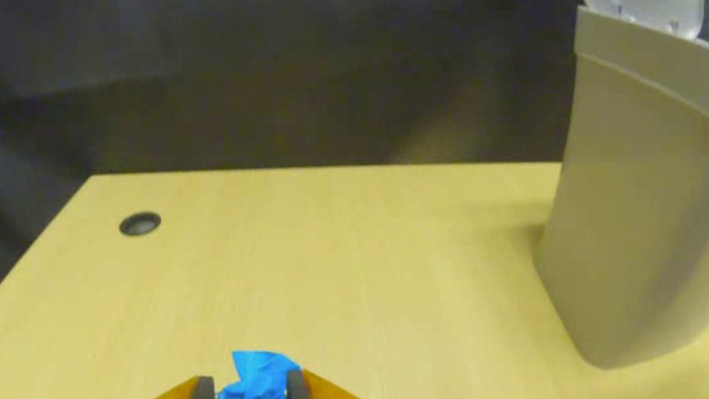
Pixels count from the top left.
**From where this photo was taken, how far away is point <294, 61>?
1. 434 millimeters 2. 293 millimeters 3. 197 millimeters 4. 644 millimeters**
1.

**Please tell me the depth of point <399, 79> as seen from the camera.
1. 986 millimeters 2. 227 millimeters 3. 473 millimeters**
3.

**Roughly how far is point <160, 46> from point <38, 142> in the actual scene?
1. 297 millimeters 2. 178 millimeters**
1.

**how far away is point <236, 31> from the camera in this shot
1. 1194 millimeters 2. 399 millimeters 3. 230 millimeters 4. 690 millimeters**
2.

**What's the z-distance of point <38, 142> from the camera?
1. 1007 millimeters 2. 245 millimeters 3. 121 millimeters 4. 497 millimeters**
4.

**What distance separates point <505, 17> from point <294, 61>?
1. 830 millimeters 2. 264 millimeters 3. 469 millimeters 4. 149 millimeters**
2.

